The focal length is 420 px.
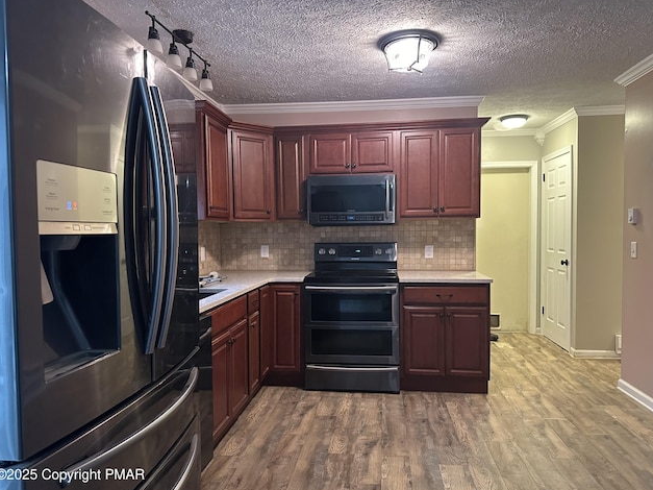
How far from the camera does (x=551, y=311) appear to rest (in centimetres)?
460

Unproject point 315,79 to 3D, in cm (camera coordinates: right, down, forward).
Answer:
(-9, -126, 318)

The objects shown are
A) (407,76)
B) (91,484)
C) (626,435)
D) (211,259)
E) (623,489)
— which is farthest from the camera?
(211,259)

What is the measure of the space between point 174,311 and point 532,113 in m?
4.02

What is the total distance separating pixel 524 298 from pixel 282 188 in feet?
10.9

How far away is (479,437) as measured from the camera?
249cm

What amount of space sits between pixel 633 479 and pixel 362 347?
1752 mm

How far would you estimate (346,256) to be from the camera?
3.79 metres

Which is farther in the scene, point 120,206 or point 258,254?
point 258,254

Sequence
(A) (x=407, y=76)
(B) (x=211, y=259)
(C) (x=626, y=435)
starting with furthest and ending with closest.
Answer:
(B) (x=211, y=259) > (A) (x=407, y=76) > (C) (x=626, y=435)

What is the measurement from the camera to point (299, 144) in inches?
143

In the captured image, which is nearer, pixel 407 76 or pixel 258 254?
pixel 407 76

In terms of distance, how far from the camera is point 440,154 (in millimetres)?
3483

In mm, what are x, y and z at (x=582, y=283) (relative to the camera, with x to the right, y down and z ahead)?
(2487, 369, 4020)

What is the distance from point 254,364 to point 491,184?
3.56m

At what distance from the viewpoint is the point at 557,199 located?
440 centimetres

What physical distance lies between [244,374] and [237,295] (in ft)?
1.84

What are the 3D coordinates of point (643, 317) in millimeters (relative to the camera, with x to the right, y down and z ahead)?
(2247, 514, 2936)

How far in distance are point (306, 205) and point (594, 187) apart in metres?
2.77

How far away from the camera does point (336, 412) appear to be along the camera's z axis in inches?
113

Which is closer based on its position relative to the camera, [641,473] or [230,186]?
[641,473]

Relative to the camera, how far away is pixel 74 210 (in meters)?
0.90

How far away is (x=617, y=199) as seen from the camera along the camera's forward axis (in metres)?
3.97
